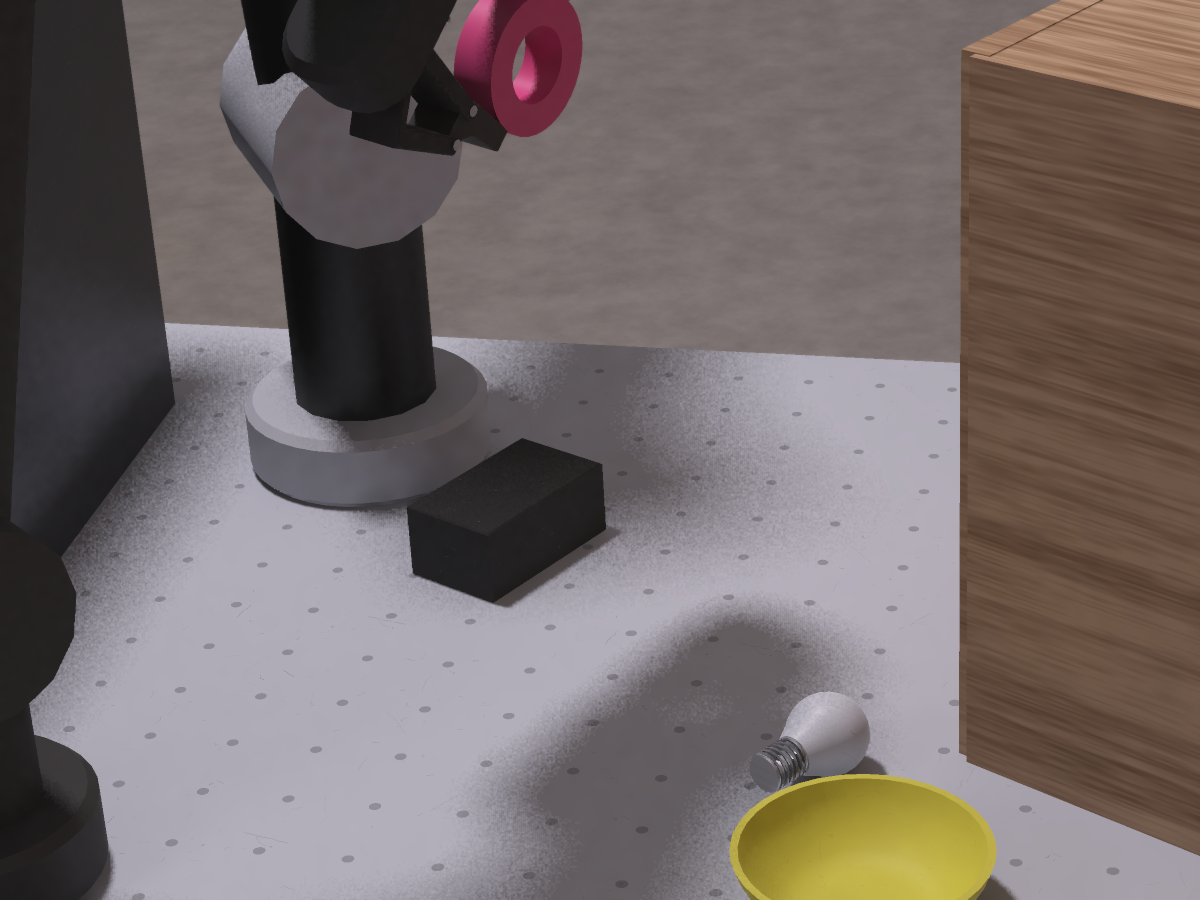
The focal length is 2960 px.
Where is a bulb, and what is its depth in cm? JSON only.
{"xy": [814, 742], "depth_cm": 115.4}
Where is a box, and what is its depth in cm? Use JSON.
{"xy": [506, 519], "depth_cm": 130.6}
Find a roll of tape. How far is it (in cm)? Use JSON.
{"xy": [540, 67], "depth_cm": 120.0}
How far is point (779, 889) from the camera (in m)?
1.10
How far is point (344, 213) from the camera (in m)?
1.33
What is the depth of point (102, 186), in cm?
139.8
